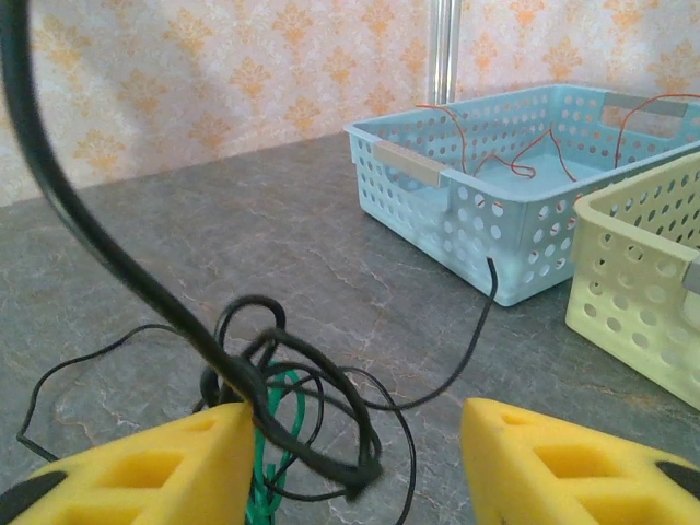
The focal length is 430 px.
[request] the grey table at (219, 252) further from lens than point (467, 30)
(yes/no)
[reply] no
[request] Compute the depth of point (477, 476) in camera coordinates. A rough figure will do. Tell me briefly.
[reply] Approximately 8cm.
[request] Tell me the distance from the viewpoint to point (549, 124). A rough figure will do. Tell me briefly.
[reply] I'd estimate 50cm.
